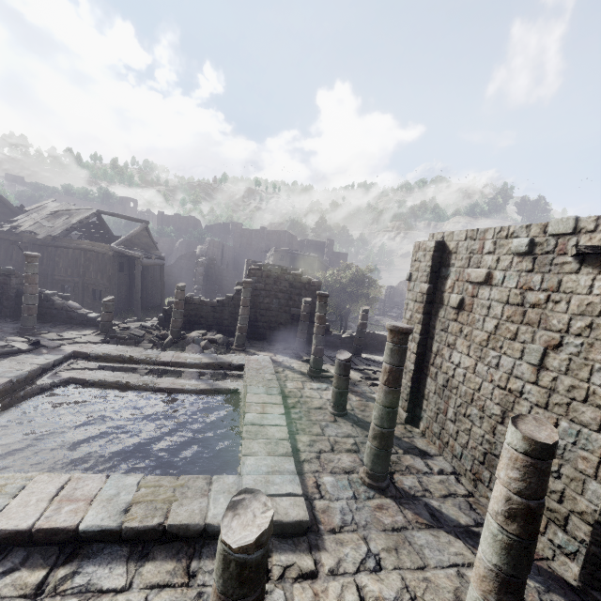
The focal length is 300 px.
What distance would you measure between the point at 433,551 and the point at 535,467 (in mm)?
3449

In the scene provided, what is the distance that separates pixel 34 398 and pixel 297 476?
868cm

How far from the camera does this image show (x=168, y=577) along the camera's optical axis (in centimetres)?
454

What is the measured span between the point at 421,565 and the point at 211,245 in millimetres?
43009

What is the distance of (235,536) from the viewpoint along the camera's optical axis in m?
3.06

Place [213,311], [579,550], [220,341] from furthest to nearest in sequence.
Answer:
[213,311] → [220,341] → [579,550]

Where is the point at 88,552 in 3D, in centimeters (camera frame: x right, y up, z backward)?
(-332, -395, -471)

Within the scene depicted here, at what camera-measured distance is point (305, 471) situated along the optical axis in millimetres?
7395

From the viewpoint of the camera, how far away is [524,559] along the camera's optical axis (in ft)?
12.0

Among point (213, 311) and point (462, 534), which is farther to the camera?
point (213, 311)

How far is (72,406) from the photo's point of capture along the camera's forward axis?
30.4 feet

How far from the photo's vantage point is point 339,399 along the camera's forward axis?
10555 mm

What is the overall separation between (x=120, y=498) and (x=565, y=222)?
10.4 meters

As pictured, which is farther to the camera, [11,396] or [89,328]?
[89,328]

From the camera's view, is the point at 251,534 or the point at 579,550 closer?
the point at 251,534

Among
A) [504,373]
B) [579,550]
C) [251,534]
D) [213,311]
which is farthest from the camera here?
[213,311]

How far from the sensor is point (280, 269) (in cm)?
1933

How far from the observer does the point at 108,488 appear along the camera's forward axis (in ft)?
18.3

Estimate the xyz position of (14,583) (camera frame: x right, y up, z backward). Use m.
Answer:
(-3.94, -3.90, -4.14)

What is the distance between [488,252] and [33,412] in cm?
1368

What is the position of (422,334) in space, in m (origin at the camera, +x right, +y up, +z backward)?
(4.23, -1.19, -10.46)

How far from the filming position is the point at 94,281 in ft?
79.9

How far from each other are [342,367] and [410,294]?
147 inches
